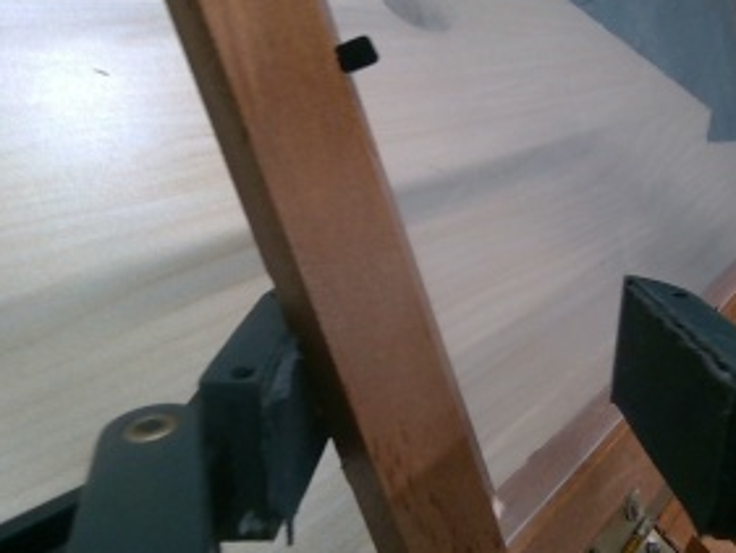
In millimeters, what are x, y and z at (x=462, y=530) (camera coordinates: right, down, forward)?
(14, 36, 80)

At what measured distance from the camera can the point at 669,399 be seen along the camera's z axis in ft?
0.253

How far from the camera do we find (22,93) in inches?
8.20

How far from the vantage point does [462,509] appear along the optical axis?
81mm

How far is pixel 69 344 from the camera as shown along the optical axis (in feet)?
0.505

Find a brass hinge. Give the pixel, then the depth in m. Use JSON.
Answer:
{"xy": [624, 546], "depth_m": 0.095}

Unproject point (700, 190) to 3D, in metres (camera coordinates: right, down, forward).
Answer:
(0.117, -0.030, 0.189)

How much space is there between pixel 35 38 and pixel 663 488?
0.854ft

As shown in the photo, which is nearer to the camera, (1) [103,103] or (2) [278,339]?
(2) [278,339]

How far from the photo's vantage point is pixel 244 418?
6.7 cm

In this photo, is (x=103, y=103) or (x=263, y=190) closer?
(x=263, y=190)

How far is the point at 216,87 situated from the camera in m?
0.069

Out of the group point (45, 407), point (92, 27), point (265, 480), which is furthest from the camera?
point (92, 27)

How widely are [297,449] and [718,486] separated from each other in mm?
52

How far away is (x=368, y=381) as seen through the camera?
0.243 ft

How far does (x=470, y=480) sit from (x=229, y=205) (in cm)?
14.9

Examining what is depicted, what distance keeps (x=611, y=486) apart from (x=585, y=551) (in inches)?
0.61

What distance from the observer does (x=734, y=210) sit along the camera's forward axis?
0.202 meters
